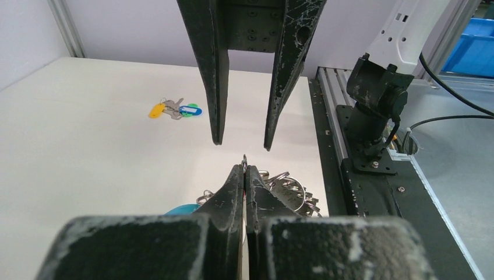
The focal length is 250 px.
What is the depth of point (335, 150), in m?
0.468
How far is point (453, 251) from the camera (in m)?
0.315
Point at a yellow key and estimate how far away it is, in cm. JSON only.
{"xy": [158, 108], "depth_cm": 53.1}
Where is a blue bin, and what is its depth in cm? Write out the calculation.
Position in the image: (470, 60)
Opposite edges: (468, 73), (475, 18)
Size in pixels = √((475 - 468)² + (73 - 18)²) = 55 px
Real size ≈ 14.5 cm
Depth = focal length × real size / size in pixels = 250 × 14.5 / 55 = 65.9 cm
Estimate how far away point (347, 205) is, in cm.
37.7
